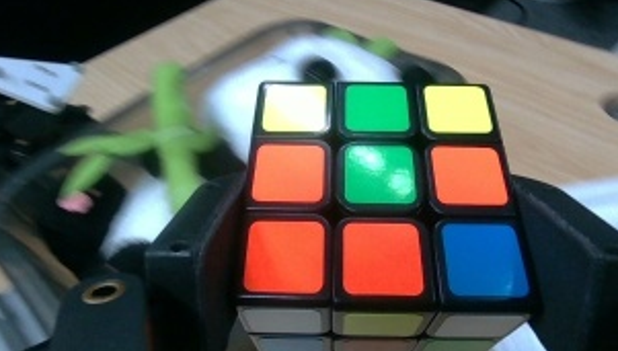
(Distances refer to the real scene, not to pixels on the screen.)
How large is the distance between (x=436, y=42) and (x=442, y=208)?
0.477 m

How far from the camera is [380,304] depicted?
0.268ft

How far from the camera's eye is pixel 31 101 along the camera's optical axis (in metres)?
0.298

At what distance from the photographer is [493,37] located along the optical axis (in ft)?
1.684

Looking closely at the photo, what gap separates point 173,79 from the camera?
0.218m

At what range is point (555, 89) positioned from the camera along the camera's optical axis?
1.425 feet

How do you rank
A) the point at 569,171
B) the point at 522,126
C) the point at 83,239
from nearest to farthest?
the point at 83,239 → the point at 569,171 → the point at 522,126

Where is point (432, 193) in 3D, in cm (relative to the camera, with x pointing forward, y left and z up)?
(9.3, -2.6, -0.4)

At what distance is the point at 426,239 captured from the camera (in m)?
0.087

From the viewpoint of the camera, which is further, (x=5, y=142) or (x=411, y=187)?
(x=5, y=142)

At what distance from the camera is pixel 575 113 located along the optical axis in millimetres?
405

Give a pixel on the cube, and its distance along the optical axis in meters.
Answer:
(378, 214), 0.090 meters

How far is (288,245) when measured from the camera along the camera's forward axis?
3.47 inches

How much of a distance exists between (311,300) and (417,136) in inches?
1.82

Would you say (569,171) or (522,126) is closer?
(569,171)

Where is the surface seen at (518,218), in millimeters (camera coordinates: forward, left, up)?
(87, -42, -9)

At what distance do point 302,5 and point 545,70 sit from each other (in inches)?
13.20

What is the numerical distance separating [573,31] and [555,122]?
5.004ft
